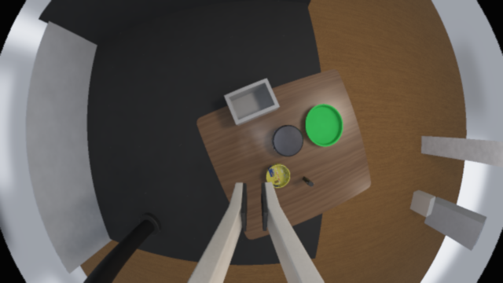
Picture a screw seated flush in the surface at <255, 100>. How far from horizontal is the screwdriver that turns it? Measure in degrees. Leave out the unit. 90
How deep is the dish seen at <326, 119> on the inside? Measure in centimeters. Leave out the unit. 1.5
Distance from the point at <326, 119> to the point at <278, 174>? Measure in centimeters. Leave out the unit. 21.4
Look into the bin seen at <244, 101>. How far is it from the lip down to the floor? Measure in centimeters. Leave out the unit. 5.4
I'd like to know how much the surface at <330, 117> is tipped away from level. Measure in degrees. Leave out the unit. 1
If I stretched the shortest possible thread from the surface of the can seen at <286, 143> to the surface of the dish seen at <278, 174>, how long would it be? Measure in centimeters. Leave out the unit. 2.5
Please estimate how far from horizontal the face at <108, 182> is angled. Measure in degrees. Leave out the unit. 0
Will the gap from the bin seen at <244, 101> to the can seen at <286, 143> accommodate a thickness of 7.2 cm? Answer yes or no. No
